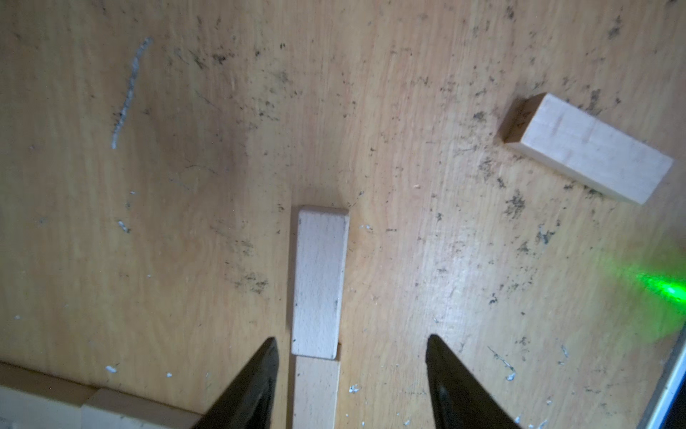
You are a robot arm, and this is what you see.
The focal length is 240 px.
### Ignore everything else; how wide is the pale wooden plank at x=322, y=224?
2.9 cm

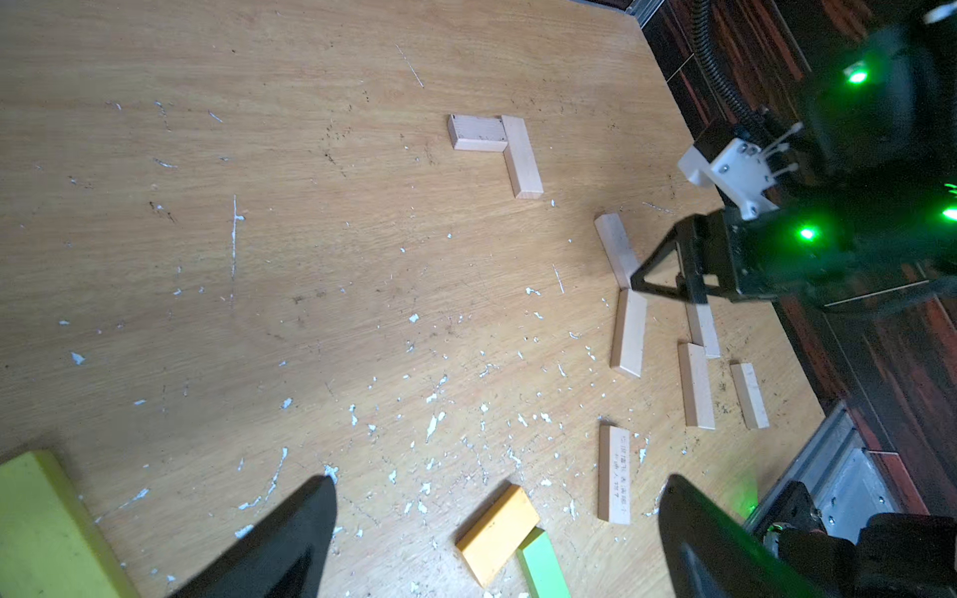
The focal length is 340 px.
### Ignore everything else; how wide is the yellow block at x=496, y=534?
3.3 cm

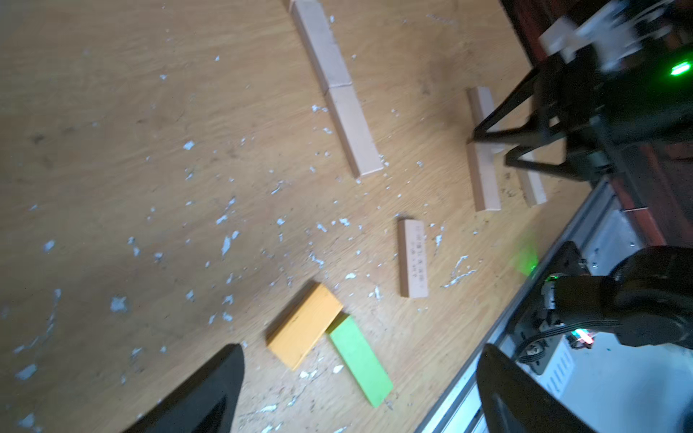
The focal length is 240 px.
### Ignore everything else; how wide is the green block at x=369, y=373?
2.5 cm

